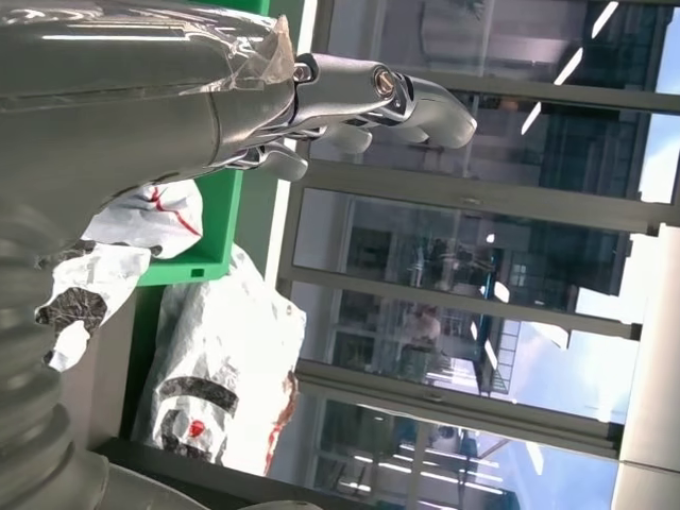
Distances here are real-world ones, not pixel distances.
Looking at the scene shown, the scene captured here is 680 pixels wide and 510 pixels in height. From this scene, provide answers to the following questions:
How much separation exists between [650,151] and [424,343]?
138.8 centimetres

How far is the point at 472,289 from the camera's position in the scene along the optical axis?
7.356ft

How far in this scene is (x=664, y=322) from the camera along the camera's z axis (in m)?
1.904

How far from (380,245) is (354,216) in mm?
210

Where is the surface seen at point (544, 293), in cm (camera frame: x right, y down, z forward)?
(98.2, 18.6, 214.9)

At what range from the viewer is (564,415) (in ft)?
6.899

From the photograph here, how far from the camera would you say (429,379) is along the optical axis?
229.4 centimetres

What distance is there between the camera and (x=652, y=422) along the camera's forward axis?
1.914 metres

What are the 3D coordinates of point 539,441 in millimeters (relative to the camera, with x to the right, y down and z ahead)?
(943, 883, 2108)

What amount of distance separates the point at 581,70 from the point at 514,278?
1.038m

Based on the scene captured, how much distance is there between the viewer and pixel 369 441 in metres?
2.364

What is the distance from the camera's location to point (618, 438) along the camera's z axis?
2.011m

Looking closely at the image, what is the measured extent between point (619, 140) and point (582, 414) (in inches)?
51.17

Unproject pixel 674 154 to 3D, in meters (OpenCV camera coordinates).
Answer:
(1.518, -0.457, 1.998)

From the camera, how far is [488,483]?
7.243 feet

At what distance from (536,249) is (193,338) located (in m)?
1.984

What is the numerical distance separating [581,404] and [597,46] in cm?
169.1

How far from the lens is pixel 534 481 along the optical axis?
214.8cm
